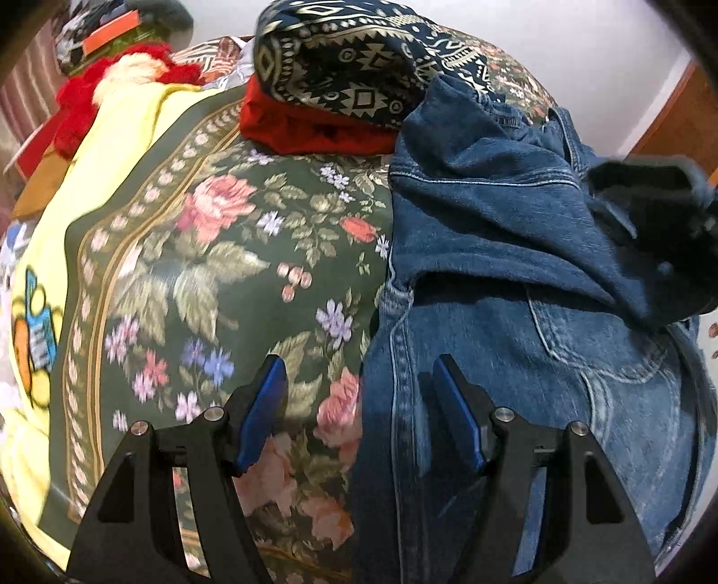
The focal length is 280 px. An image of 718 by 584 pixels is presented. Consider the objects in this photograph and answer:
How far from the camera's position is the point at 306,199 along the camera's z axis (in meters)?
0.16

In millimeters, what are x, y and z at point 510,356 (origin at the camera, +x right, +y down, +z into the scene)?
(71, 31, 113)

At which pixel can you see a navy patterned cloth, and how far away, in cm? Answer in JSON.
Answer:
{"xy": [350, 59], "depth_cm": 13.2}

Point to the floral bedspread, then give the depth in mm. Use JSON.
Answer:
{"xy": [216, 270], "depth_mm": 118}

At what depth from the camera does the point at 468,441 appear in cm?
6.9

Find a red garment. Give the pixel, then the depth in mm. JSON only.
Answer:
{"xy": [310, 130], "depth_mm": 200}

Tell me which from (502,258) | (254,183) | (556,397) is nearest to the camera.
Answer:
(556,397)

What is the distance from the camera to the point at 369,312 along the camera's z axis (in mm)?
168

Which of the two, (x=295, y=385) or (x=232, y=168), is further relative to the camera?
(x=232, y=168)

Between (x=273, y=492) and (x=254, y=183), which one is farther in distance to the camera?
(x=254, y=183)

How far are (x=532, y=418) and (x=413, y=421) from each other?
0.172ft

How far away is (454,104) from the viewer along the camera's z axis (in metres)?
0.15

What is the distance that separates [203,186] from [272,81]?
0.08 meters

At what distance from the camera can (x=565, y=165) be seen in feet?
0.40

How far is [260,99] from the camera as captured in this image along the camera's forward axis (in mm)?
154

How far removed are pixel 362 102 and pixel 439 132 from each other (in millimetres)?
59

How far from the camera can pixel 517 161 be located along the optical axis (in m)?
0.14

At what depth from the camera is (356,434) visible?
147 mm

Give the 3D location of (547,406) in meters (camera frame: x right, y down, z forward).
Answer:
(0.080, 0.049, 0.089)

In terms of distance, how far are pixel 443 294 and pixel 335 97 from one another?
0.15 m

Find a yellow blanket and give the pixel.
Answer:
[103, 148]
